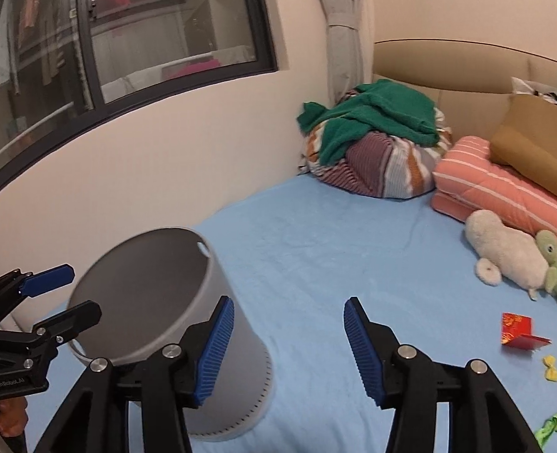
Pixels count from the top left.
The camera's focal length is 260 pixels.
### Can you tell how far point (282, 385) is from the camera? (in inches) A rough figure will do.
Around 15 in.

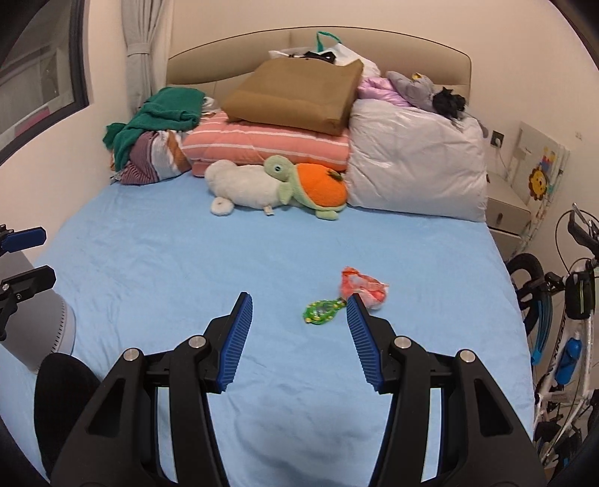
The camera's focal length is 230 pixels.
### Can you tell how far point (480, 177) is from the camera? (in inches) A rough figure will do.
Around 21 in.

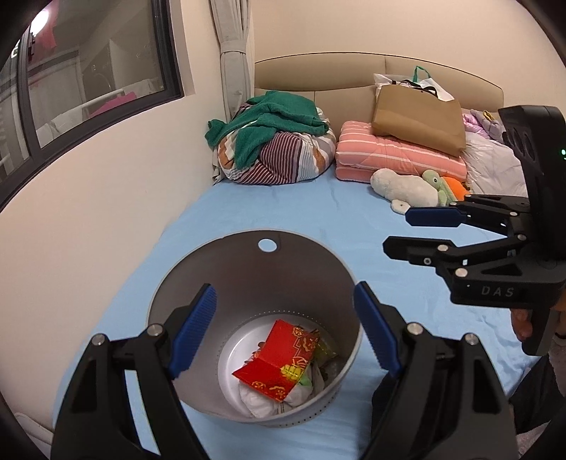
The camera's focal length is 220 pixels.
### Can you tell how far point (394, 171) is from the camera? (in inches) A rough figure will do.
Around 31 in.

